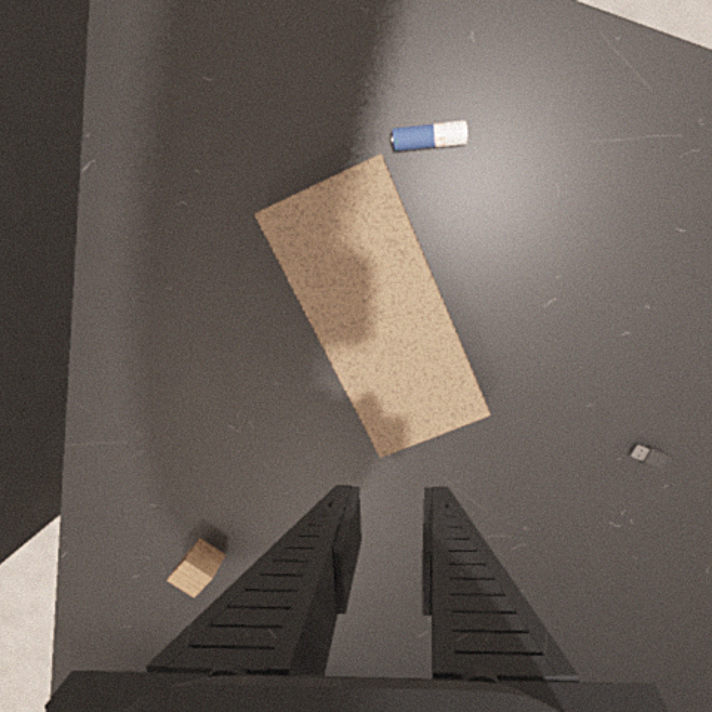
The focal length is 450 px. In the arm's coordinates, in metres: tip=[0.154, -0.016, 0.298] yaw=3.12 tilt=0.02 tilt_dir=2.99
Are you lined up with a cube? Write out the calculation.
Cube: pixel (196, 568)
Where the gripper would land: (410, 326)
Gap right in the image ≈ -0.188 m
Gap up in the image ≈ -0.216 m
Image right, in the arm's axes = (cos(yaw), sin(yaw)) = (cos(3.12), sin(3.12)) = (-1.000, 0.022)
Image up, in the arm's axes = (-sin(yaw), cos(yaw)) = (-0.022, -1.000)
Move = gap right × image right + gap up × image up = -0.188 × (-1.000, 0.022) + (-0.216) × (-0.022, -1.000) = (0.193, 0.212) m
New position = tip + move = (0.154, -0.016) + (0.193, 0.212) = (0.347, 0.196) m
Distance to move = √(0.193² + 0.212²) = 0.287 m
Lined up (within 0.02 m)? 0.287 ≥ 0.02, so no
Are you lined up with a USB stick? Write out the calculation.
USB stick: pixel (650, 456)
Where the gripper would land: (410, 326)
Gap right in the image ≈ 0.203 m
Gap up in the image ≈ -0.118 m
Image right, in the arm's axes = (cos(yaw), sin(yaw)) = (cos(3.12), sin(3.12)) = (-1.000, 0.022)
Image up, in the arm's axes = (-sin(yaw), cos(yaw)) = (-0.022, -1.000)
Move = gap right × image right + gap up × image up = 0.203 × (-1.000, 0.022) + (-0.118) × (-0.022, -1.000) = (-0.200, 0.122) m
New position = tip + move = (0.154, -0.016) + (-0.200, 0.122) = (-0.046, 0.106) m
Distance to move = √((-0.200)² + 0.122²) = 0.234 m
Lined up (within 0.02 m)? 0.234 ≥ 0.02, so no
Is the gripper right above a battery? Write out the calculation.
Battery: pixel (429, 135)
Where the gripper would land: (410, 326)
Gap right in the image ≈ 0.013 m
Gap up in the image ≈ 0.128 m
Image right, in the arm's axes = (cos(yaw), sin(yaw)) = (cos(3.12), sin(3.12)) = (-1.000, 0.022)
Image up, in the arm's axes = (-sin(yaw), cos(yaw)) = (-0.022, -1.000)
Move = gap right × image right + gap up × image up = 0.013 × (-1.000, 0.022) + 0.128 × (-0.022, -1.000) = (-0.016, -0.128) m
New position = tip + move = (0.154, -0.016) + (-0.016, -0.128) = (0.138, -0.144) m
Distance to move = √((-0.016)² + (-0.128)²) = 0.129 m
Lined up (within 0.02 m)? 0.129 ≥ 0.02, so no
